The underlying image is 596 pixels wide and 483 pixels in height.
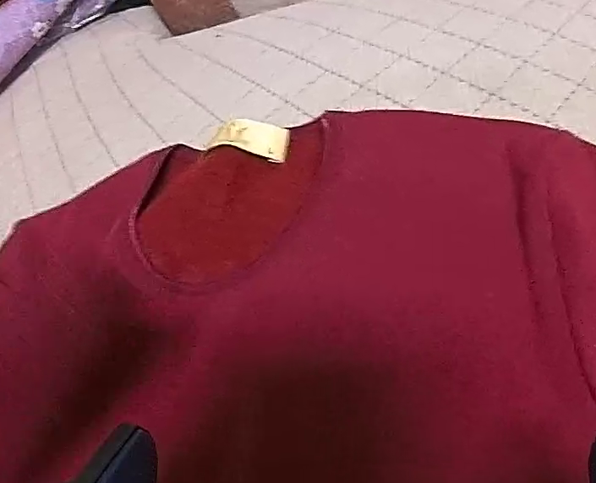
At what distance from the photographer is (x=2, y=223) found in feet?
1.114

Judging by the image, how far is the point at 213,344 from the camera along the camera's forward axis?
0.201 m

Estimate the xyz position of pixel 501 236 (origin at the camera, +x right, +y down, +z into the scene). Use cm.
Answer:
(7.6, -0.2, 18.5)

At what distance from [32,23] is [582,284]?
20.59 inches

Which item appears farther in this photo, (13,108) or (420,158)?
(13,108)

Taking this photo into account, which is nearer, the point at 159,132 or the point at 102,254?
the point at 102,254

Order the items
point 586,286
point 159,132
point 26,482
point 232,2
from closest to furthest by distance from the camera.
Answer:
point 586,286, point 26,482, point 159,132, point 232,2

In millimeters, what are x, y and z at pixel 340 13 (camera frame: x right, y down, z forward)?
(26, -165, 353)

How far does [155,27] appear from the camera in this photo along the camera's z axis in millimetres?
468

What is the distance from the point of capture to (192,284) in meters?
0.223

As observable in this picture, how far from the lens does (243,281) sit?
0.707ft

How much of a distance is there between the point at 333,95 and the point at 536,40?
0.121 metres

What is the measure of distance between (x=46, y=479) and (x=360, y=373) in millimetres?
138

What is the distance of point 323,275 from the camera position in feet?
0.668

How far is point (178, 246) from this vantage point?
0.774ft

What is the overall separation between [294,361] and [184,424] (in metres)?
0.048

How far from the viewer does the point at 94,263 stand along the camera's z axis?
0.249 meters

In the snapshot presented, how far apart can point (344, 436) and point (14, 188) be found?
1.075ft

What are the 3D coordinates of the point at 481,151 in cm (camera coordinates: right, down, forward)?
(7.7, -3.9, 21.1)

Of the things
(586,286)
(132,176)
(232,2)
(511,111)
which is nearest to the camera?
(586,286)

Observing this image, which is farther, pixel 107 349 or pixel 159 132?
pixel 159 132

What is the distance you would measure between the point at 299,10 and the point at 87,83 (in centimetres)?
19.4

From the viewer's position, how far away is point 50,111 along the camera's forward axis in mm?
410
